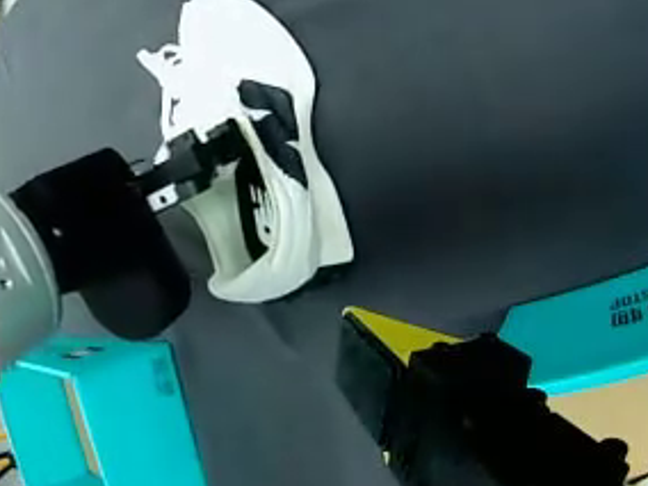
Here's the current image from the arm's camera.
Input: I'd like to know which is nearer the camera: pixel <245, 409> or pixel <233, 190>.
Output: Pixel <233, 190>
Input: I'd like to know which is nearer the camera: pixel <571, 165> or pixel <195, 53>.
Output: Pixel <571, 165>
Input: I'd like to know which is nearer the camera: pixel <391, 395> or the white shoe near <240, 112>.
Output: Pixel <391, 395>
